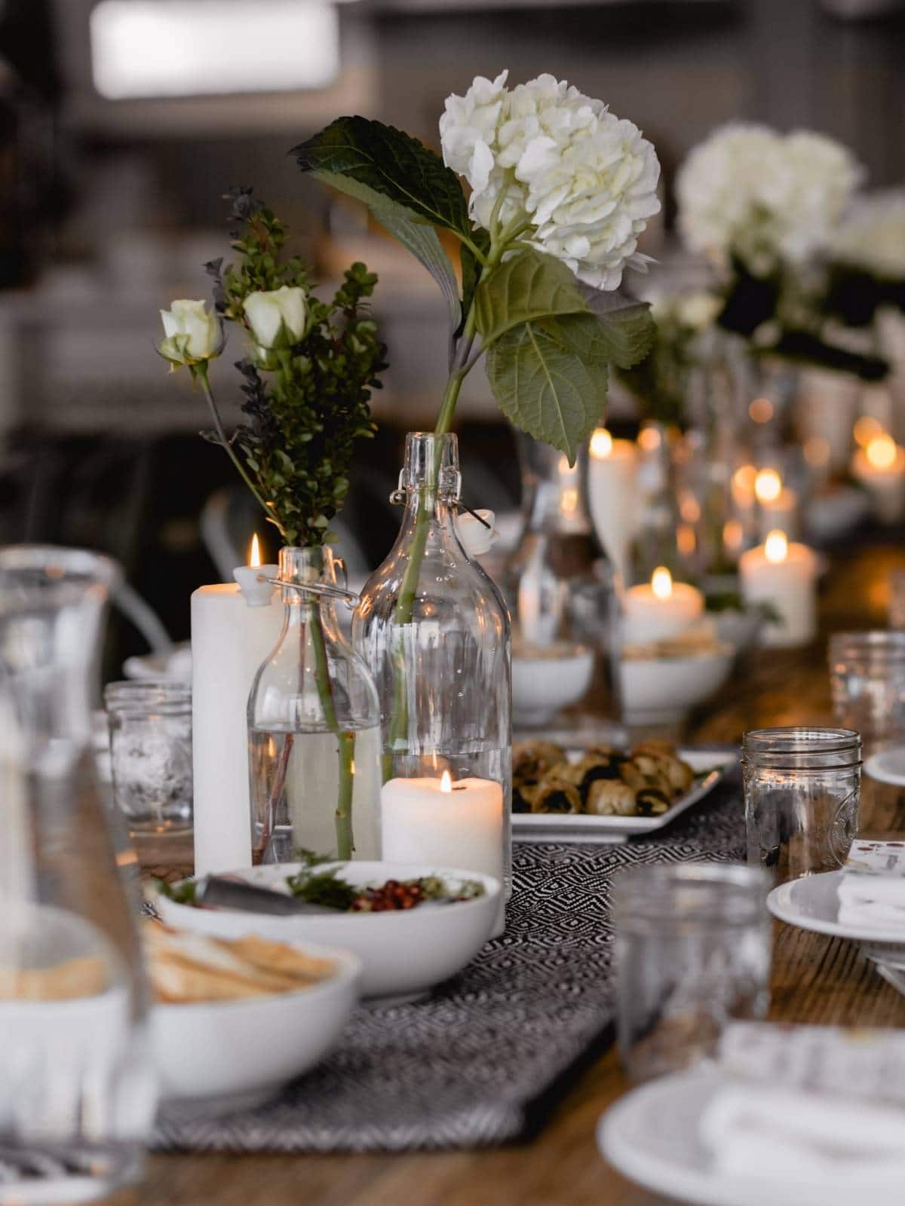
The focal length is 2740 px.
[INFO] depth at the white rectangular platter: 6.0 feet
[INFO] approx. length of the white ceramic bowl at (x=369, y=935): 0.6 feet
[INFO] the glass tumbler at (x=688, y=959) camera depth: 4.3 feet
